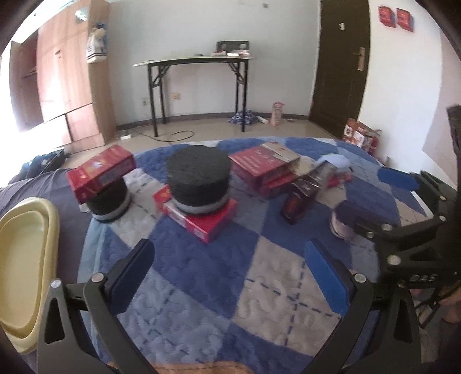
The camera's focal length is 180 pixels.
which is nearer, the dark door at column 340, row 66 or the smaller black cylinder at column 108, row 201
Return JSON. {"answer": "smaller black cylinder"}
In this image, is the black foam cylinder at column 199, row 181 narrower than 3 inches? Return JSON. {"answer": true}
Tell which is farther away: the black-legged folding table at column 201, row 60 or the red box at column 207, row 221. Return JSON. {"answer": "black-legged folding table"}
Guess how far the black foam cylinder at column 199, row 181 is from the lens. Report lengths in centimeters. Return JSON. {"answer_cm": 15.2}
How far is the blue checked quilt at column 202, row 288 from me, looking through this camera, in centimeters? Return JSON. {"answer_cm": 15.0}
